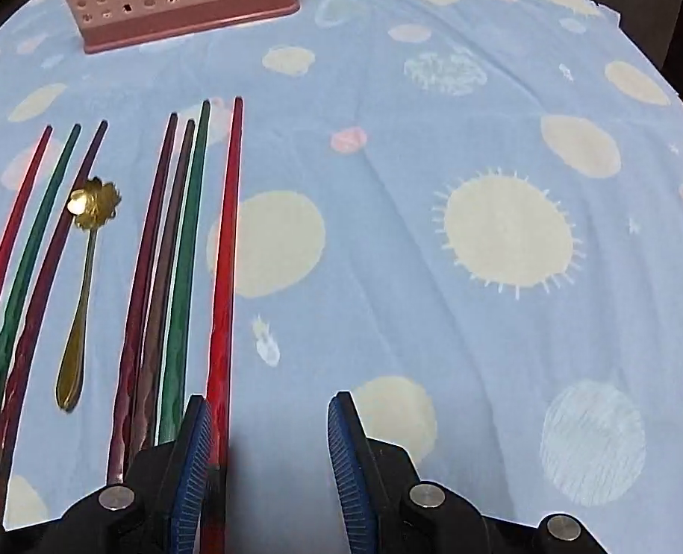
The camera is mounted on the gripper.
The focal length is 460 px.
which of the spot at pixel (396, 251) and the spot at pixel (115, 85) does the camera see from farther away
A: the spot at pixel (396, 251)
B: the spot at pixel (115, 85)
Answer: B
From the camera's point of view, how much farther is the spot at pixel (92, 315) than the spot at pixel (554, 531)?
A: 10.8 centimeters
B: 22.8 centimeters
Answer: A
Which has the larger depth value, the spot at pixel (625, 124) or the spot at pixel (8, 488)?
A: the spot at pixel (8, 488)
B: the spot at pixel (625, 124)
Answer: B
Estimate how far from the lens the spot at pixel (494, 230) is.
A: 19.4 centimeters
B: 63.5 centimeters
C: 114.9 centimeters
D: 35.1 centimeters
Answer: A
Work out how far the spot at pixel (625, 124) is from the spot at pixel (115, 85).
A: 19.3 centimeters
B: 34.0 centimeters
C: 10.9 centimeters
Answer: B
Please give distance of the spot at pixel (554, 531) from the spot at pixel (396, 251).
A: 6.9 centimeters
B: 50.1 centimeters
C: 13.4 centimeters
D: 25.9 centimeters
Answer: C
